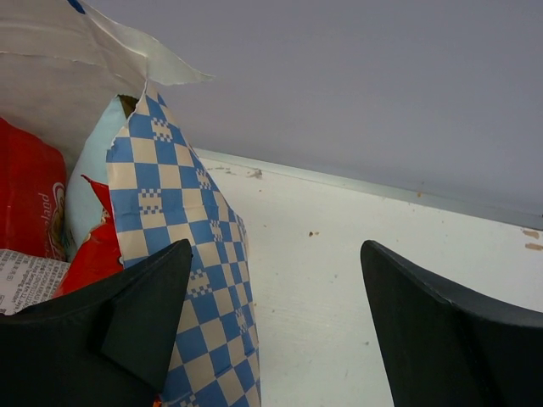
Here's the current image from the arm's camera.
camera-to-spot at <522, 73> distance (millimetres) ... 252
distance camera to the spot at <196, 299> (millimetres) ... 149
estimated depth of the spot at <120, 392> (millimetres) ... 84
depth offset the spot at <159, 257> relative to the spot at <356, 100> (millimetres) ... -192
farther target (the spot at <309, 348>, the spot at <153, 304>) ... spot at <309, 348>
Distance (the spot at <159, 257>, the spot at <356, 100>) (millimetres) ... 254
